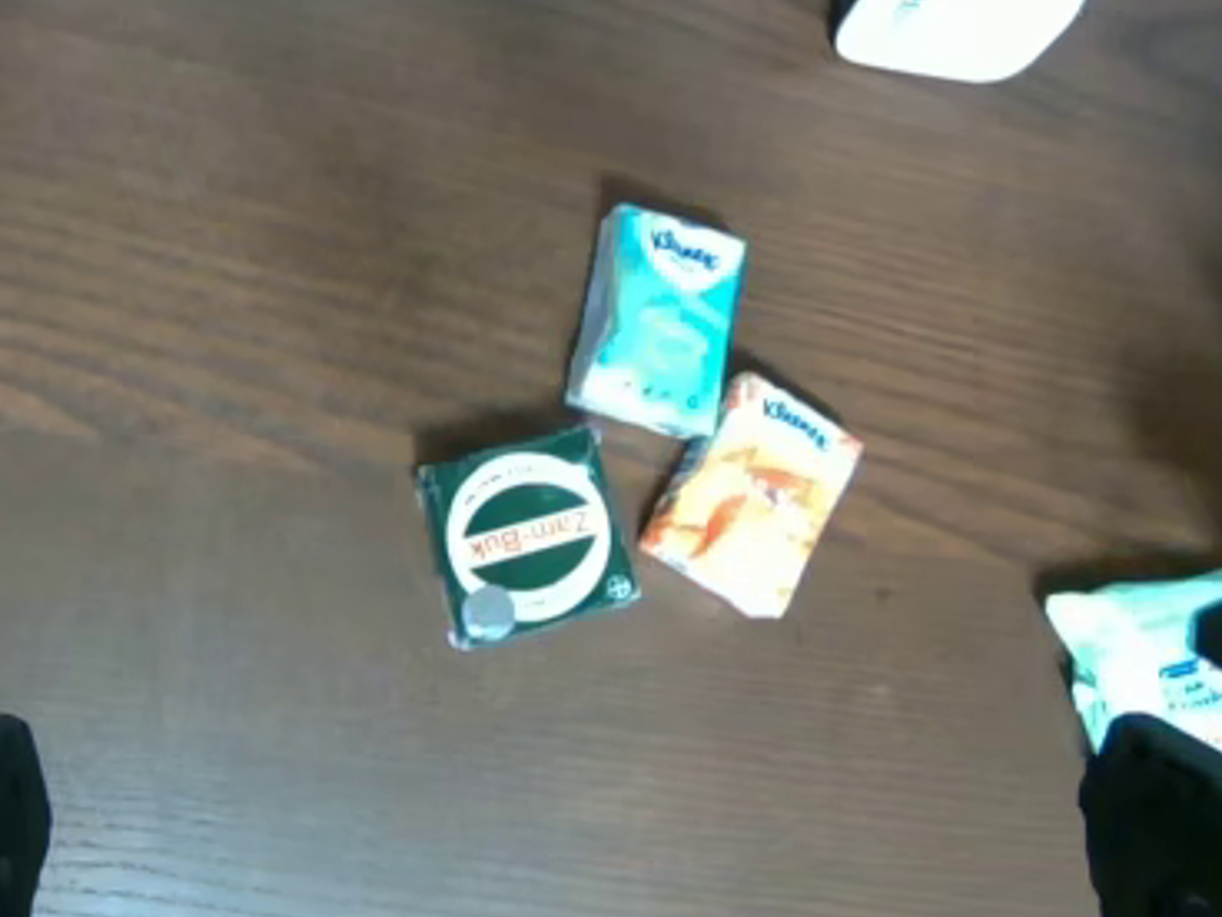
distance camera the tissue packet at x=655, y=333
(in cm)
37.5 centimetres.

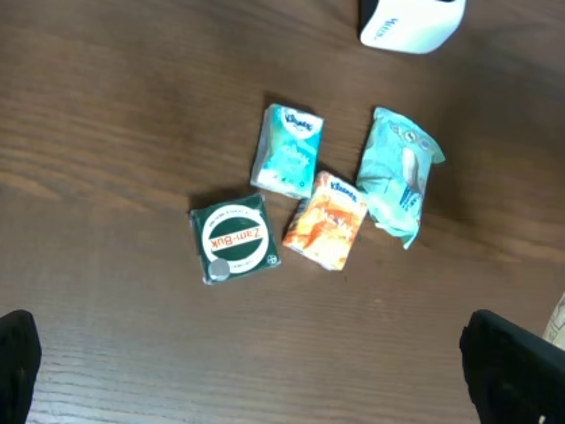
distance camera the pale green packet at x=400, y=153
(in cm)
40.4 centimetres.

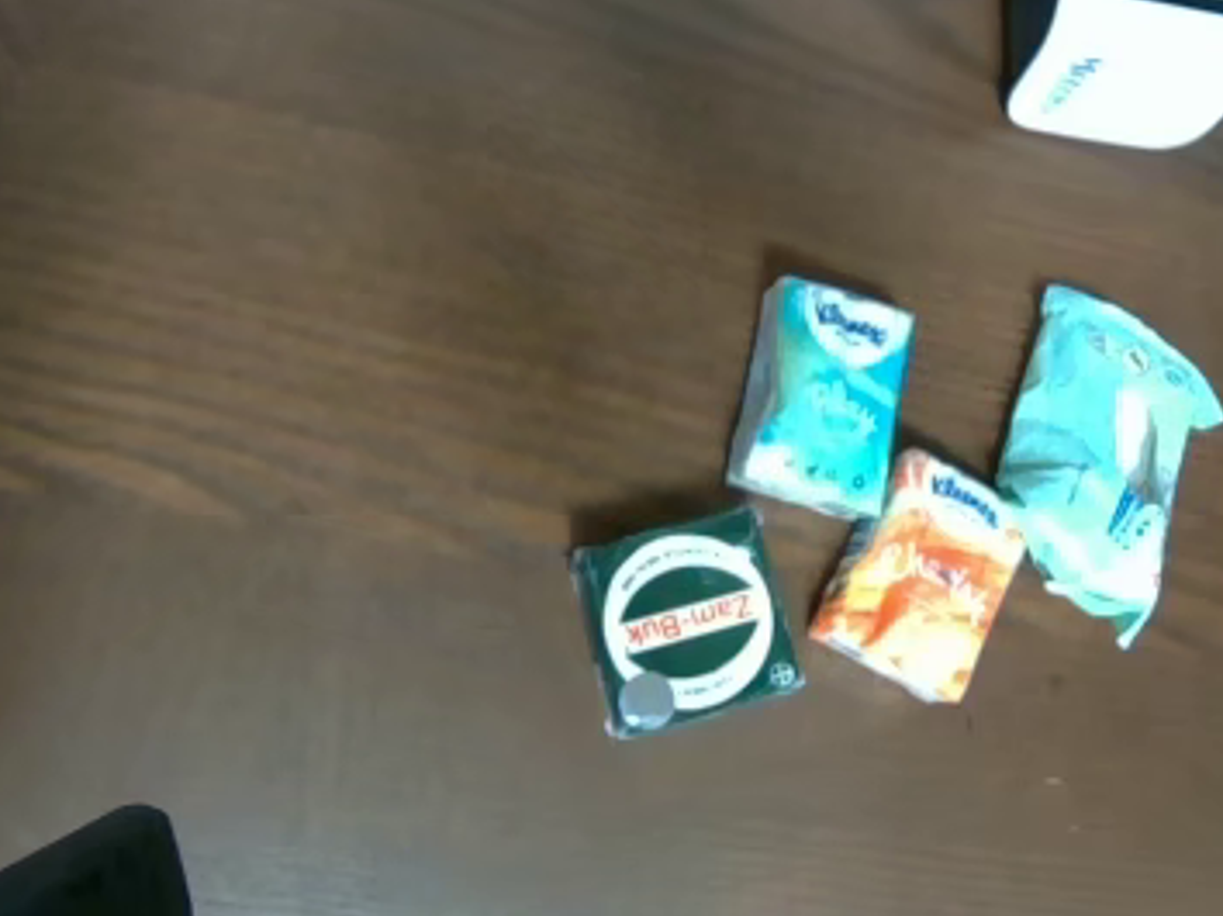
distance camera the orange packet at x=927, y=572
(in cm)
37.6 centimetres.

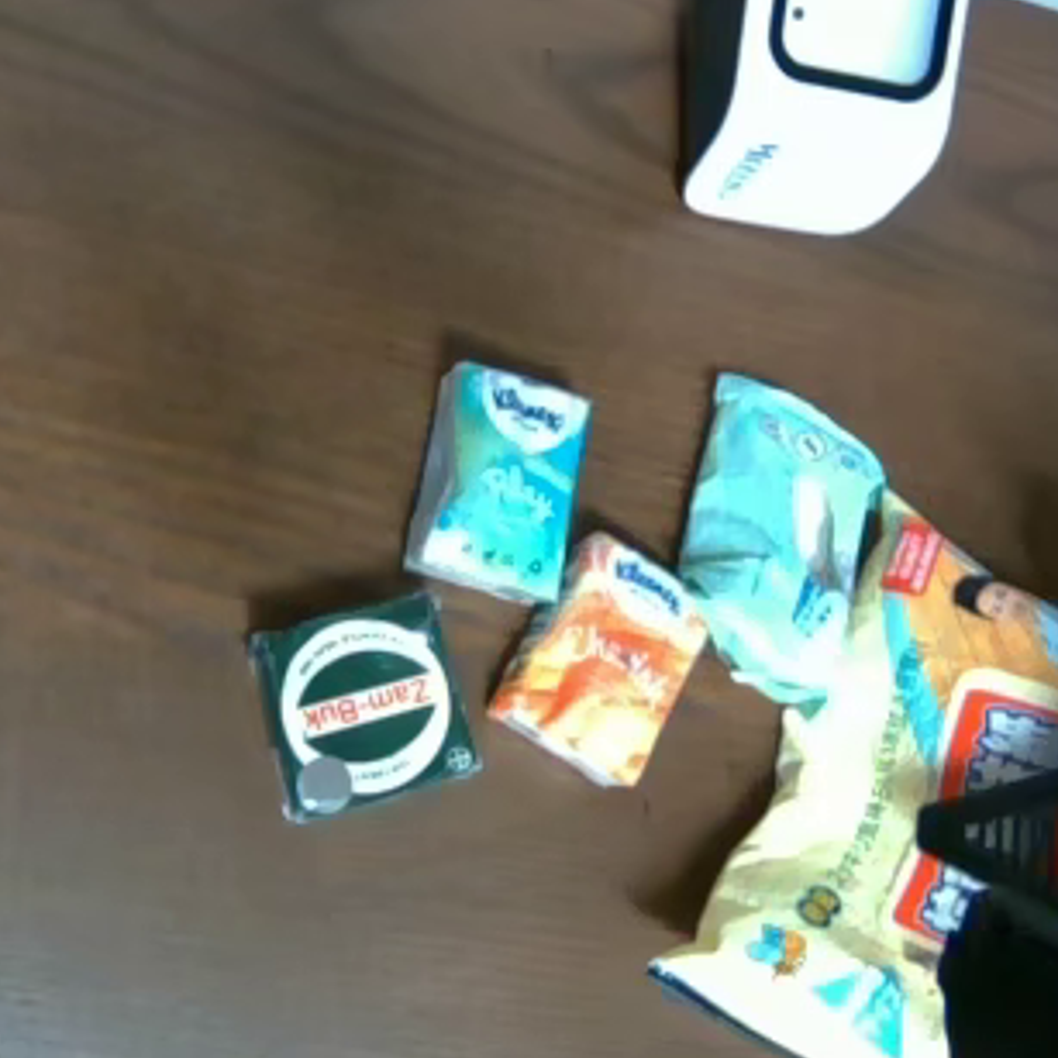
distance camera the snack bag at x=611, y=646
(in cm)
37.7 centimetres.

